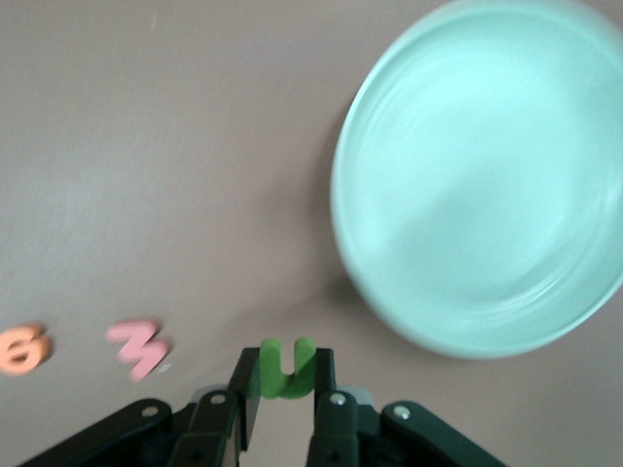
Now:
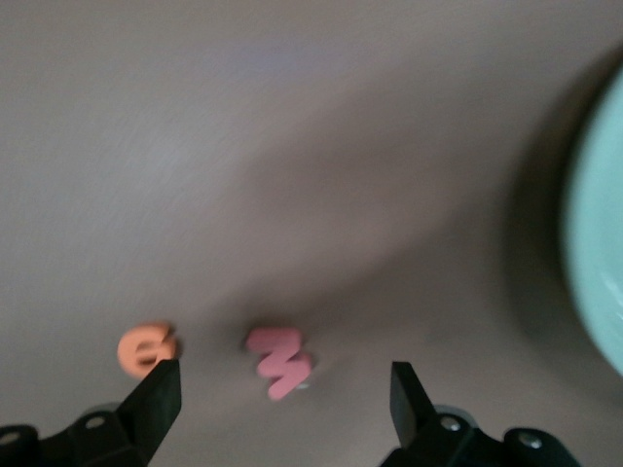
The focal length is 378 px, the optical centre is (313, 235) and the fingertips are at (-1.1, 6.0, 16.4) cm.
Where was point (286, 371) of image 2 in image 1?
[144, 354]
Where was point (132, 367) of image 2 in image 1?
[5, 364]
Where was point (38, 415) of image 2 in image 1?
out of view
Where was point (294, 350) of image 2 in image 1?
[148, 336]
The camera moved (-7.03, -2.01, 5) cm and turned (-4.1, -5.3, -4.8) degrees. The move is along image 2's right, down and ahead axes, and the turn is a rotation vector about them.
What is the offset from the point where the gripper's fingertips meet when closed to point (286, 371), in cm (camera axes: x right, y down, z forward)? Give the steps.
Match in image 1: (144, 354)
Lens distortion: small
With the camera's turn undone = (144, 354) rotated by (4.1, 5.3, 4.8) degrees = (179, 309)
Disparity in x = 179 - 286 = -107 px
Pixels from centre = 179 - 313 = -134 px
Depth = (focal length · move right - pixels from centre · move ahead) / disparity = (378 · (-7.03) - (-134) · 5) / (-107) = (-2657.34 - (-670)) / (-107) = -1987.34 / (-107) = 18.6 cm
Right of the camera = (x - centre x) · depth / focal length = (286 - 313) · 18.6 / 378 = -1.3 cm
Down from the camera = (y - centre y) · depth / focal length = (371 - 235) · 18.6 / 378 = 6.7 cm
Offset = (right, down, depth) - fingertips = (-1.3, 6.7, 18.6) - (-1.1, 6.0, 16.4) = (-0.2, 0.7, 2.2) cm
Would closing now pinch that exact spot? no
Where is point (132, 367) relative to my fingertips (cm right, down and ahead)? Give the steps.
Match in image 1: (5, 364)
Lens distortion: small
With the camera's turn undone = (5, 364) rotated by (4.1, 5.3, 4.8) degrees = (56, 305)
Disparity in x = 56 - 132 = -76 px
Pixels from centre = 56 - 313 = -257 px
Depth = (focal length · move right - pixels from centre · move ahead) / disparity = (378 · (-7.03) - (-257) · 5) / (-76) = (-2657.34 - (-1285)) / (-76) = -1372.34 / (-76) = 18.1 cm
Right of the camera = (x - centre x) · depth / focal length = (132 - 313) · 18.1 / 378 = -8.7 cm
Down from the camera = (y - centre y) · depth / focal length = (367 - 235) · 18.1 / 378 = 6.3 cm
Offset = (right, down, depth) - fingertips = (-8.7, 6.3, 18.1) - (-1.1, 6.0, 16.4) = (-7.6, 0.3, 1.7) cm
Would closing now pinch that exact spot? no
